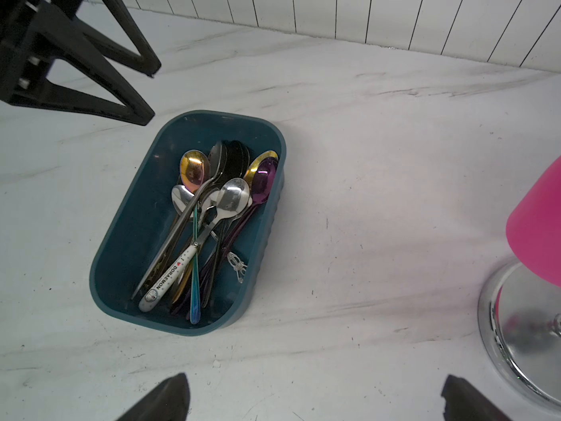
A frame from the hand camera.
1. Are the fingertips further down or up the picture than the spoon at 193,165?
down
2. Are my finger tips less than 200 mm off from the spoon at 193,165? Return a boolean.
false
